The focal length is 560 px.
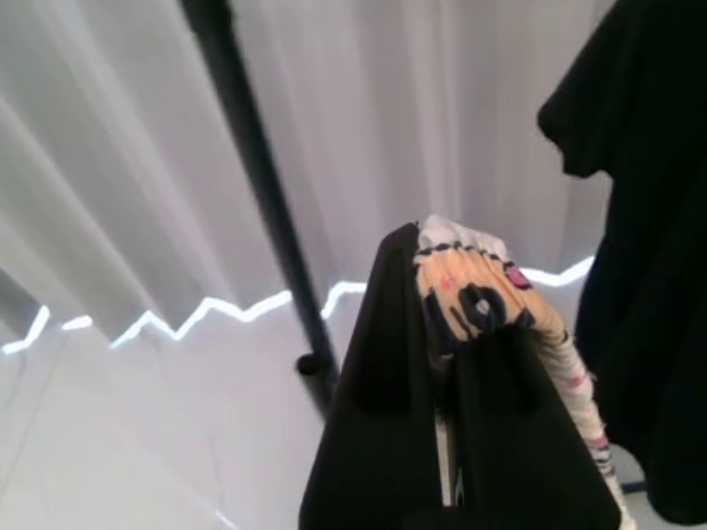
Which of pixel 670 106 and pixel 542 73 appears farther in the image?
pixel 542 73

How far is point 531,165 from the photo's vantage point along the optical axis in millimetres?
1268

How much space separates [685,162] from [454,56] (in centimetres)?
63.1

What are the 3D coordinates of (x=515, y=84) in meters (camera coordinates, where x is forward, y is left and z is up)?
(1.088, -0.324, 0.361)

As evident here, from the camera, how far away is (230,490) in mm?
1197

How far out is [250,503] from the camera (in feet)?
3.844

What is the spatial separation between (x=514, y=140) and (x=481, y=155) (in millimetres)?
77

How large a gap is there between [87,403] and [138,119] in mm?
727

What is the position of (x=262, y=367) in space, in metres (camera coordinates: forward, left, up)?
(1.375, 0.221, -0.252)

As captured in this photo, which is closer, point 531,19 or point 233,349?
point 531,19

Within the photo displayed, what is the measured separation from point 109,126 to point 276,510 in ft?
2.777

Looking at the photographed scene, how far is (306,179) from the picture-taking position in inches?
48.75

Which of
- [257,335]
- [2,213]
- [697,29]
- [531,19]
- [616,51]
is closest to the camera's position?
[697,29]

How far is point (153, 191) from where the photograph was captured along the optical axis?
4.173 feet

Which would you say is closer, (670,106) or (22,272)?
(670,106)

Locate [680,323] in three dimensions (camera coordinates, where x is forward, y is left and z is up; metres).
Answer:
(0.531, -0.321, -0.058)

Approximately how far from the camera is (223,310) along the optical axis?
4.957 feet

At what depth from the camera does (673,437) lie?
56.2cm

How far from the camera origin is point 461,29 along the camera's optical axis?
3.179 feet

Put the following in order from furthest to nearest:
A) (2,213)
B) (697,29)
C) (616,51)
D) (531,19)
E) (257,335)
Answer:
(257,335) > (2,213) > (531,19) > (616,51) > (697,29)

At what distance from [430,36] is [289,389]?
83.4 cm

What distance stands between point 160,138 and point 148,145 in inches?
1.52

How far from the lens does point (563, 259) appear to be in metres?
1.436
